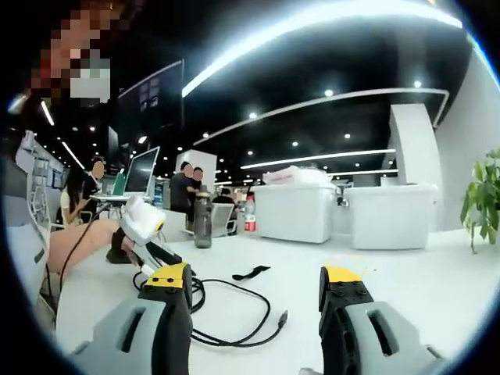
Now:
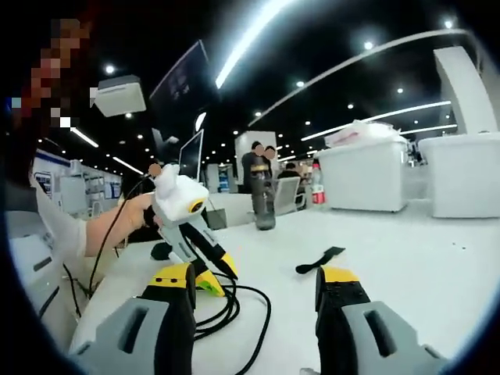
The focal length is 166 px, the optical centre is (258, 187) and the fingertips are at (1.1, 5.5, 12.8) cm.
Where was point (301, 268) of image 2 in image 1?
[236, 276]
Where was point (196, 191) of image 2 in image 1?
[158, 214]
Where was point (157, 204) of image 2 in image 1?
[129, 226]
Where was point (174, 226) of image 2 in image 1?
[143, 245]
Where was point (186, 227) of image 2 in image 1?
[149, 245]
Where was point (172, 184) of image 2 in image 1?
[142, 210]
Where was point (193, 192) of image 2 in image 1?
[156, 215]
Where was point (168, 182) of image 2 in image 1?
[140, 209]
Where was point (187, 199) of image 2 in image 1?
[154, 222]
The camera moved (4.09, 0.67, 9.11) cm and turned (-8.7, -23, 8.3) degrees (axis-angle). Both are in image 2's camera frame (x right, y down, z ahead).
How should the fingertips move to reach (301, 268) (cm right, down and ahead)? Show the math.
Match in image 1: (236, 276)
Lens distortion: too large to triangulate
Depth ~ 24.3 cm
Right of the camera ~ 7.1 cm
Down from the camera ~ 13.3 cm
Offset = (right, down, depth) - fingertips = (7.1, 13.3, 24.3) - (1.1, 5.5, 12.8) = (6.0, 7.8, 11.5) cm
Between the fingers? no
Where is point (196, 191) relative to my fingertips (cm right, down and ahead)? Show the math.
Match in image 1: (158, 214)
Lens distortion: too large to triangulate
Depth ~ 22.9 cm
Right of the camera ~ -9.1 cm
Down from the camera ~ 0.5 cm
Offset = (right, down, depth) - fingertips = (-9.1, 0.5, 22.9) - (1.1, 5.5, 12.8) = (-10.2, -5.0, 10.1) cm
Between the fingers? no
